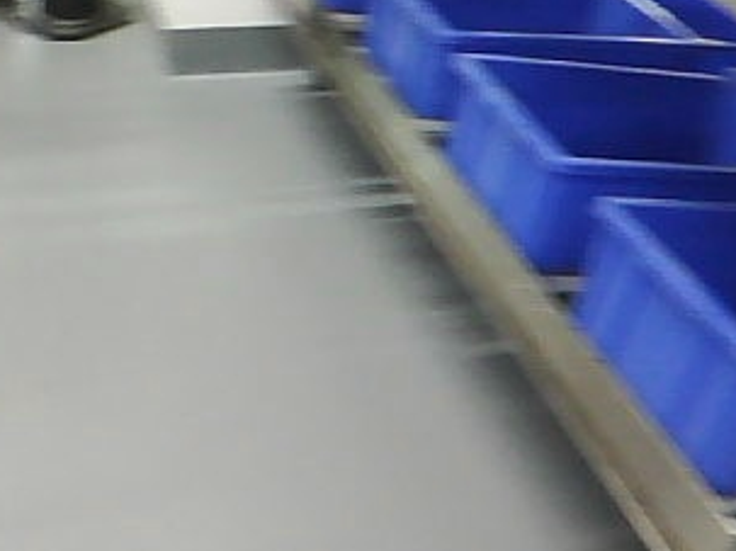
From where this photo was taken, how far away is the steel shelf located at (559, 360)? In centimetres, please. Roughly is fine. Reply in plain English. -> The steel shelf located at (559, 360) appears at a camera distance of 144 centimetres.
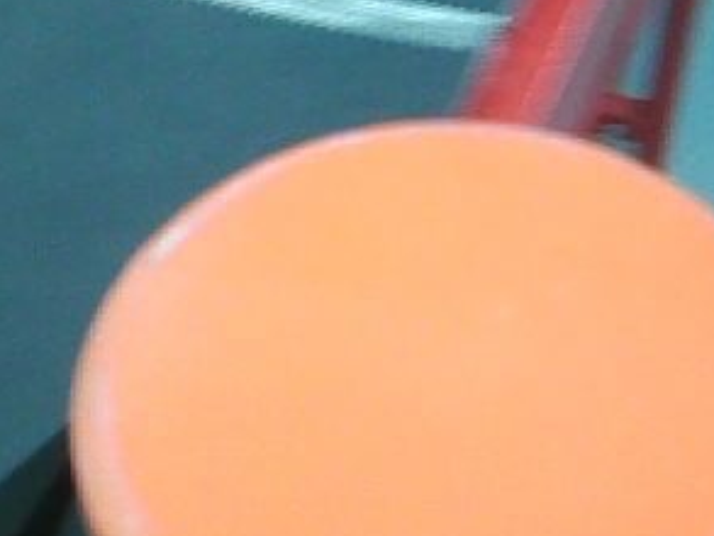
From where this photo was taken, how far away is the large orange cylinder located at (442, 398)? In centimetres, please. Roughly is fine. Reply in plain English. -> The large orange cylinder located at (442, 398) appears at a camera distance of 8 centimetres.
